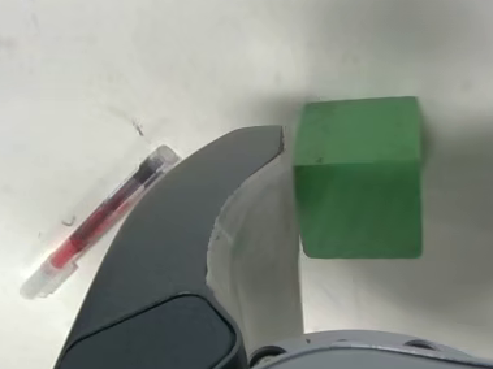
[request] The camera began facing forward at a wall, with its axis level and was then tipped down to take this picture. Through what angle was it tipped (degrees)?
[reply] 49°
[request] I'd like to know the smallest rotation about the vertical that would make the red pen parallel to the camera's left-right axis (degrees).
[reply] 51°
